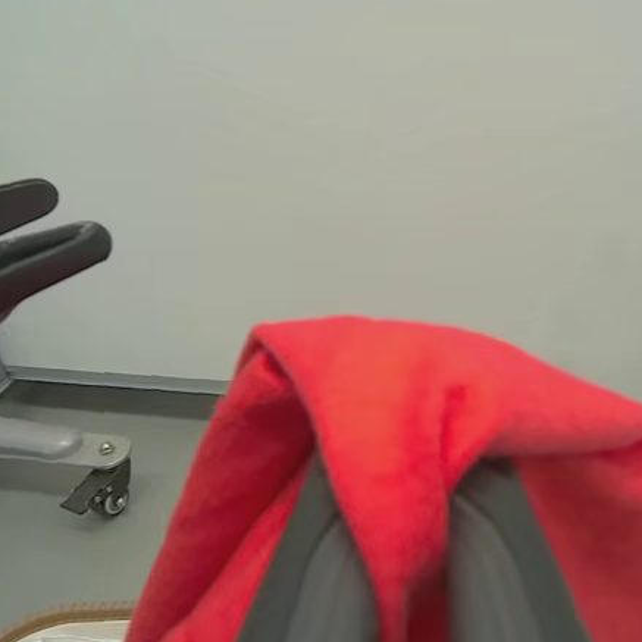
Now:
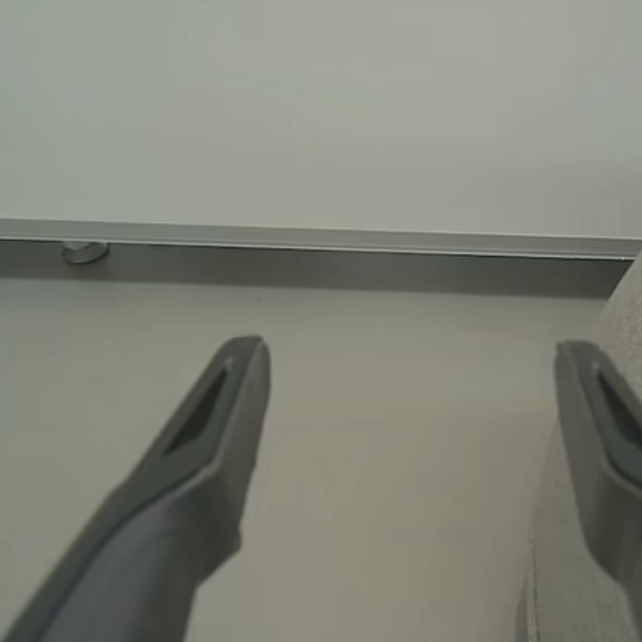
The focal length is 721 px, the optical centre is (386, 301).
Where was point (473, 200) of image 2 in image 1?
[619, 383]
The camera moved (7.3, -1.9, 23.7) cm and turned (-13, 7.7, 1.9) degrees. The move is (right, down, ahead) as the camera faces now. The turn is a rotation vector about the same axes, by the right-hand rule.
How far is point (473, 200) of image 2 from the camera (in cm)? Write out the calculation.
Same point in image 1: (619, 383)
Lens distortion: small
Corrected for the turn = (619, 383) rotated by (13, -7.7, -1.9) degrees = (516, 213)
Disparity in x = 516 − 473 = 43 px
Pixels from centre = 516 − 386 = 130 px
Depth = (focal length × move right − pixels from centre × move ahead) ÷ disparity = (721 × 7.3 − 130 × 23.7) ÷ 43 = (5263.3 − 3081) ÷ 43 = 2182.3 ÷ 43 = 50.8 cm
